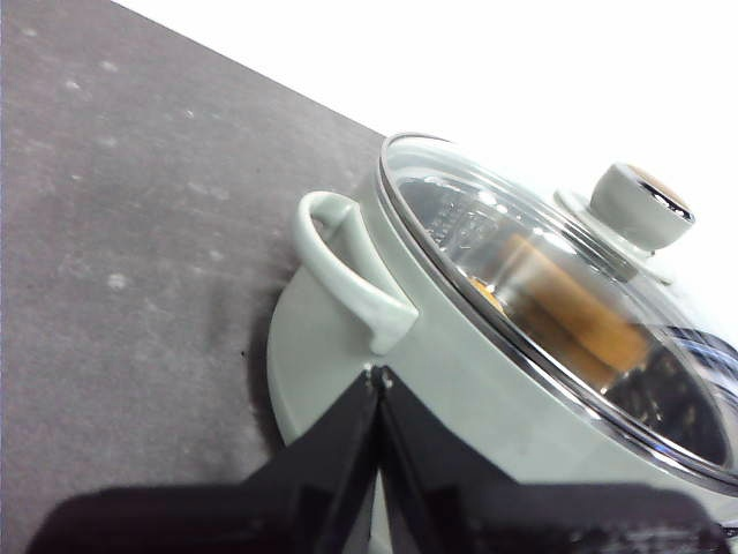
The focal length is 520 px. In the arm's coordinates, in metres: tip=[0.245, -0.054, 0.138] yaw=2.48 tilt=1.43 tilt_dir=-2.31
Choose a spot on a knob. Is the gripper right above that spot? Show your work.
Knob: at (640, 207)
Spot straight below the gripper: below the image
Error right in the image ≈ 0.098 m
Error up in the image ≈ 0.115 m
Image right, in the arm's axes = (cos(yaw), sin(yaw)) = (cos(2.48), sin(2.48)) = (-0.789, 0.614)
Image up, in the arm's axes = (-sin(yaw), cos(yaw)) = (-0.614, -0.789)
Move = error right × image right + error up × image up = 0.098 × (-0.789, 0.614) + 0.115 × (-0.614, -0.789) = (-0.148, -0.031) m
Target = tip + move = (0.245, -0.054) + (-0.148, -0.031) = (0.097, -0.085) m
Length of the move = √((-0.148)² + (-0.031)²) = 0.151 m
Lined up (within 0.02 m)? 0.151 ≥ 0.02, so no
